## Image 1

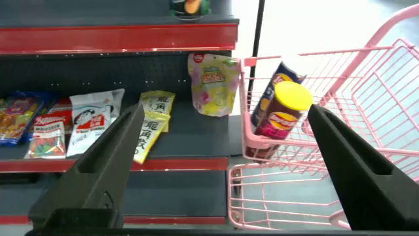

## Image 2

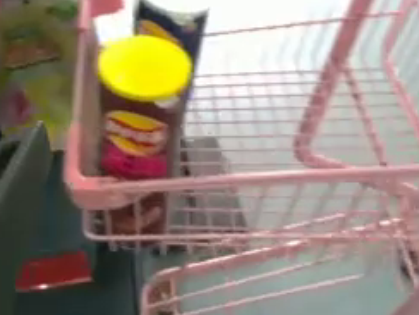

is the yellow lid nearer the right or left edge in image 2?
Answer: Left.
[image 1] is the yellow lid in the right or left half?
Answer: Right.
